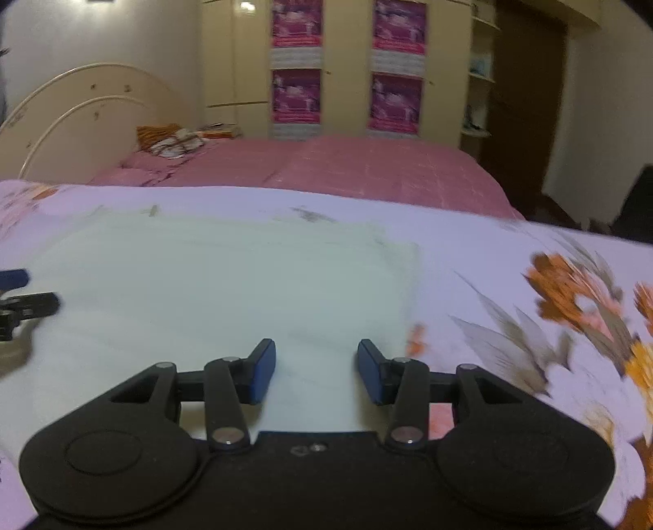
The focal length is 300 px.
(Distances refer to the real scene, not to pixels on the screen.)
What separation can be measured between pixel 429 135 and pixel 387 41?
822mm

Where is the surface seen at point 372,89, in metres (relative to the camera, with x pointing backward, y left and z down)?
(-1.962, -0.379, -1.430)

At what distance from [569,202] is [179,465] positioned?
11.151 ft

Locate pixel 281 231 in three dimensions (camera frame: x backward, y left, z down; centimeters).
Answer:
(-23.7, 3.2, -3.8)

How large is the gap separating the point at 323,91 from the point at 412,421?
2450mm

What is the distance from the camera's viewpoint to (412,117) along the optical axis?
2.055 meters

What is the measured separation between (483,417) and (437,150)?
6.113 ft

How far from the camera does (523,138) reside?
2315mm

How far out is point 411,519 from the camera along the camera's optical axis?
0.038 meters

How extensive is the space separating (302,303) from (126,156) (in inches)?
71.31

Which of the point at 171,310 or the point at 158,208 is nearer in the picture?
the point at 171,310

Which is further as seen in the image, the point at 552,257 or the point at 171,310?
the point at 552,257

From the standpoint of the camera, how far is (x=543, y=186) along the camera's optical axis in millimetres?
2567

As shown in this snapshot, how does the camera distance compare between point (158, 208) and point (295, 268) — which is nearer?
point (295, 268)

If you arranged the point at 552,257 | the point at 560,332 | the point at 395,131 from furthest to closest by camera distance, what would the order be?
the point at 395,131 → the point at 552,257 → the point at 560,332

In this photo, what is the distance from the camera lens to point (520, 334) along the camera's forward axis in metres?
0.195

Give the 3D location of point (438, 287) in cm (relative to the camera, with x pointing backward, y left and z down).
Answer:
(-23.4, -9.3, 0.6)

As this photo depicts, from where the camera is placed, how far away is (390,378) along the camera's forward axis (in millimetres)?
95

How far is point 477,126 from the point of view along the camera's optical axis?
2299mm

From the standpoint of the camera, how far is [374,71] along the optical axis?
73.73 inches

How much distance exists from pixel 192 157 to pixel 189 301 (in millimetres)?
1705

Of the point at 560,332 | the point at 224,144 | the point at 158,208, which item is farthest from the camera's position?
the point at 224,144

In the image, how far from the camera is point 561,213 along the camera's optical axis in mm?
2337
